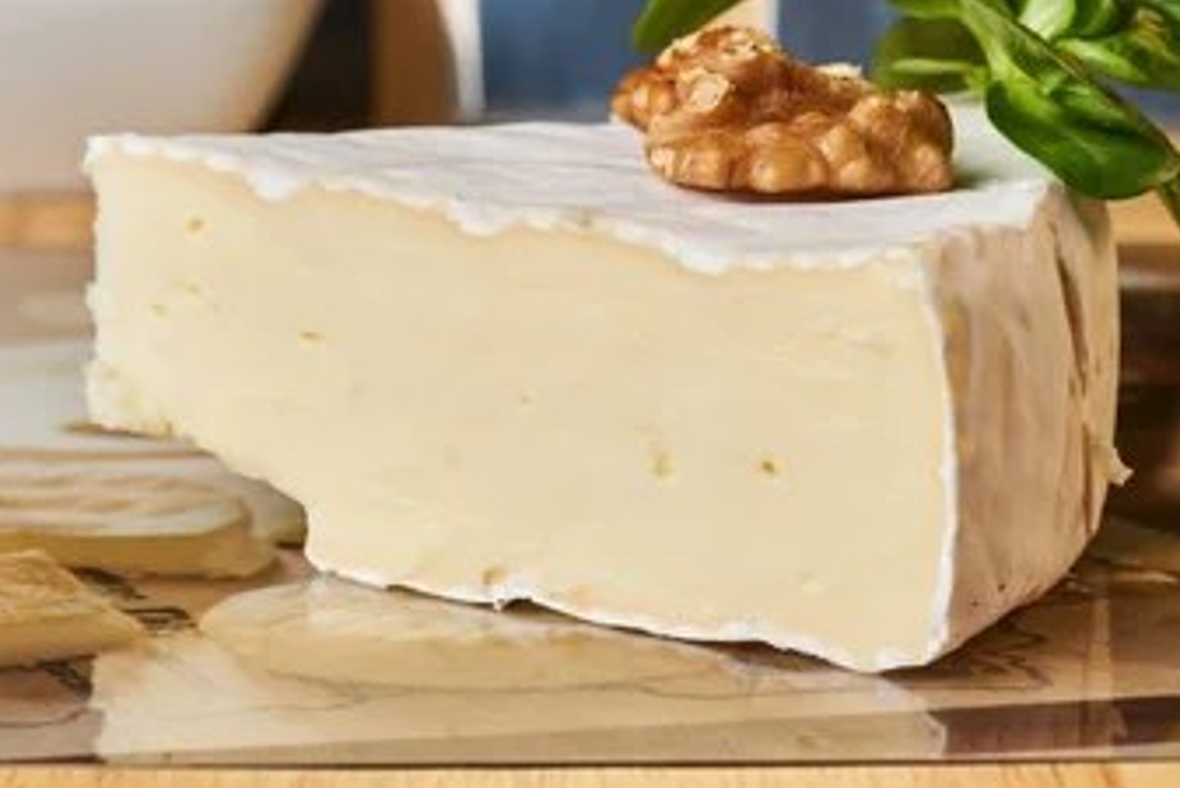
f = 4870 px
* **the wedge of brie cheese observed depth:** 516 mm
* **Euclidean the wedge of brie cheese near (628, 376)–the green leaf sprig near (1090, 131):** 56 mm
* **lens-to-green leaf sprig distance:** 521 mm
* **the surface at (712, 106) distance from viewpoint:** 525 mm
